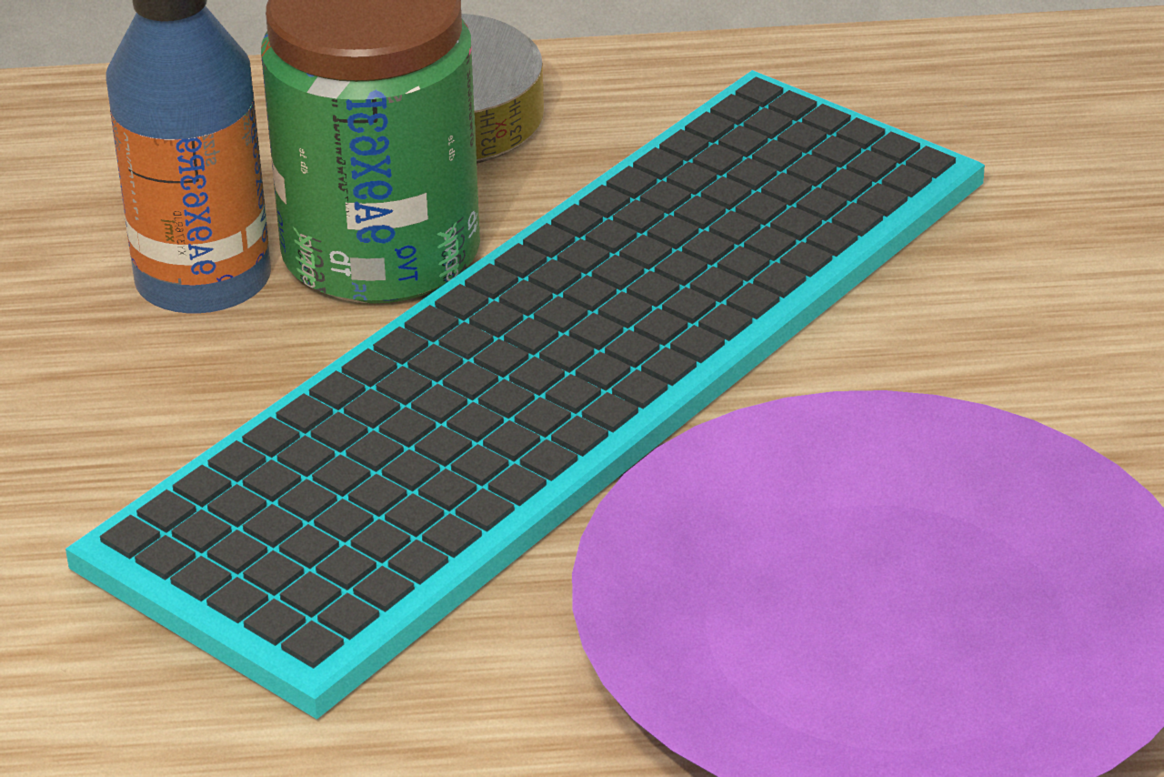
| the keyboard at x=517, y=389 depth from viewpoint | 112.8 cm |
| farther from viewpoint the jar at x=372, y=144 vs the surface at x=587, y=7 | the surface at x=587, y=7 |
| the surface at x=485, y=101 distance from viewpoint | 126.8 cm |
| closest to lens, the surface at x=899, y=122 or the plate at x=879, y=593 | the plate at x=879, y=593 |
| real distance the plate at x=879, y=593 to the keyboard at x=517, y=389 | 17.5 cm |
